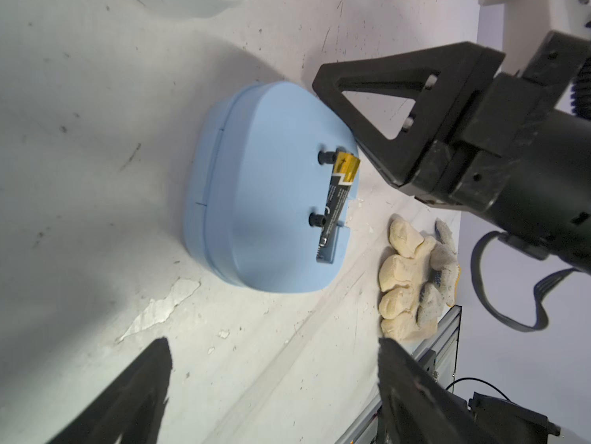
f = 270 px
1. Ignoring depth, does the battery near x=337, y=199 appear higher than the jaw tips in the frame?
Yes.
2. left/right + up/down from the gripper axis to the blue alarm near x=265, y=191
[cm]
0.5cm left, 4.2cm up.
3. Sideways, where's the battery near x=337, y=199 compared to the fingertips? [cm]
3.2cm right.
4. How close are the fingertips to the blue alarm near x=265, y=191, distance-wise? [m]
0.057m.
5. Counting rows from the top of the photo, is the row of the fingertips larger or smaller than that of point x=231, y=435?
Smaller.
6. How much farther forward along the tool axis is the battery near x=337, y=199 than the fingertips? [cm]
6.4cm.
